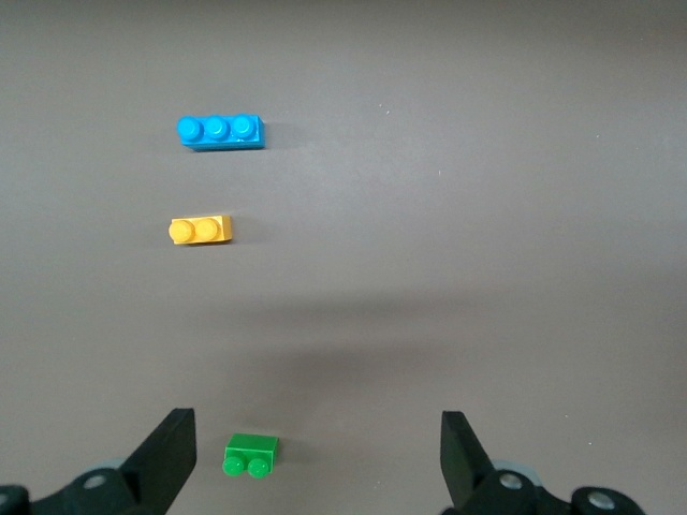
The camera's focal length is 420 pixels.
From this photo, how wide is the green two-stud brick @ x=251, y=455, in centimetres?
6.5 cm

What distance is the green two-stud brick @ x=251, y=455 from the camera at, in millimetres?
533 mm

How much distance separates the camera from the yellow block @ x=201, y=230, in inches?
19.5 in

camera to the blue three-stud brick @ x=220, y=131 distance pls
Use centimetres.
48.4 cm

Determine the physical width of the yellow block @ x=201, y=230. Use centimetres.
3.2 cm

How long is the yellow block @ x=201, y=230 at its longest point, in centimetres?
7.3 cm

